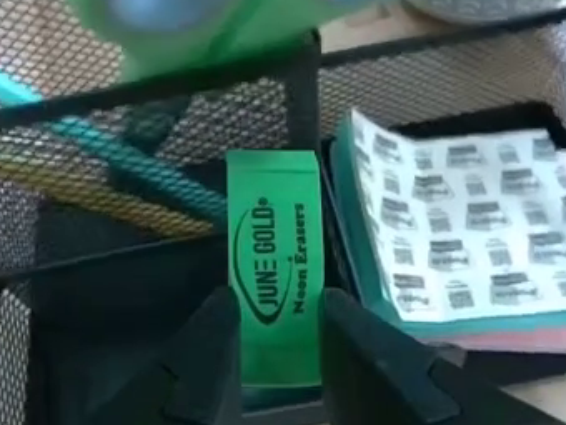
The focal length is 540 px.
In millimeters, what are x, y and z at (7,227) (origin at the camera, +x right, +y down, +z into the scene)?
(-74, 4, 139)

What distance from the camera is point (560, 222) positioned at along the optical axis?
17.7cm

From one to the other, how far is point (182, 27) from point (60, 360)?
0.418 ft

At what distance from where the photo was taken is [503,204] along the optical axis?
0.18 metres

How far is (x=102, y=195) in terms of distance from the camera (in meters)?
0.14

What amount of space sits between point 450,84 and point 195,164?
0.11 m

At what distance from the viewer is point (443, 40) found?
183 millimetres

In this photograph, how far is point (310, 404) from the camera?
0.15 meters

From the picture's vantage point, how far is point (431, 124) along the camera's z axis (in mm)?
218

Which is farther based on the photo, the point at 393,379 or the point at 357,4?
the point at 357,4

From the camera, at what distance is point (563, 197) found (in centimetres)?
18.3

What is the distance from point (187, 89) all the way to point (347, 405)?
0.07 m

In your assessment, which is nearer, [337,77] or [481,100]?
[337,77]

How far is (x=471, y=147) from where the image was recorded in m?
0.20

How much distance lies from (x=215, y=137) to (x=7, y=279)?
8.2cm

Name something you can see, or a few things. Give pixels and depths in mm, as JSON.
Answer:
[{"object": "organizer", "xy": [27, 172], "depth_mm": 123}, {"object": "green eraser", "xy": [273, 275], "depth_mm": 105}]

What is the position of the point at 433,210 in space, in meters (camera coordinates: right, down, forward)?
(0.050, -0.001, 0.184)

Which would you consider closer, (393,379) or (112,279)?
(393,379)
